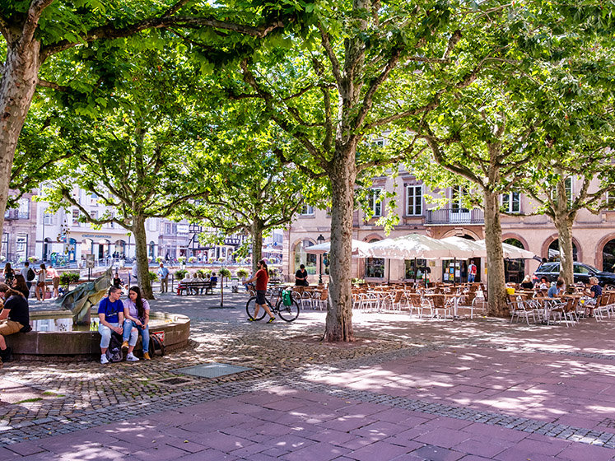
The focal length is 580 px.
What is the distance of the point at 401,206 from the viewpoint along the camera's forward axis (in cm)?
3754

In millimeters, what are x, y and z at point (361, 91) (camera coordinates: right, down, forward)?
(1230, -3142, 13050)

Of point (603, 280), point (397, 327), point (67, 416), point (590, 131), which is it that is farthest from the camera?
point (603, 280)

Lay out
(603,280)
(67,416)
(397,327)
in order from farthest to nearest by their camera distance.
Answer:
(603,280) > (397,327) > (67,416)

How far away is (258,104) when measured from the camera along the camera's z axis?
11.8 m

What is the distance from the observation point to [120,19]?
272 inches

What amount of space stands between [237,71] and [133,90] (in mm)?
2495

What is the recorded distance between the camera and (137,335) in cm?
938

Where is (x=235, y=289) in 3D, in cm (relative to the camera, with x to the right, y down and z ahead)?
(-358, 294, 2876)

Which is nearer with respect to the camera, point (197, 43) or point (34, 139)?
point (197, 43)

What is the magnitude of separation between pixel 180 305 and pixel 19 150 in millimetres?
7868

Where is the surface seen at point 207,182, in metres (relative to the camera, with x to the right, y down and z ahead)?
(-3.41, -1.63, 19.54)

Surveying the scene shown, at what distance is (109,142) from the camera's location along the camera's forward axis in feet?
55.6

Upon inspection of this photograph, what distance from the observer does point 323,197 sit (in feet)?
64.4

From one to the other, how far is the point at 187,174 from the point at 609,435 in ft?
58.1

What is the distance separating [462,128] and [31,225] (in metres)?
55.1

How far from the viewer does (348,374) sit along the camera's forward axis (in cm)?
841

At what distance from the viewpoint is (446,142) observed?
1327 cm

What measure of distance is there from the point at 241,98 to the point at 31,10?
5.67m

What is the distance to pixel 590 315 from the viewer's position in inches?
717

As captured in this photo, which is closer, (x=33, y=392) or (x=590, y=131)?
(x=33, y=392)

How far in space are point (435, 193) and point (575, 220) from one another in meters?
8.32

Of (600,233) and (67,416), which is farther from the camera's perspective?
(600,233)
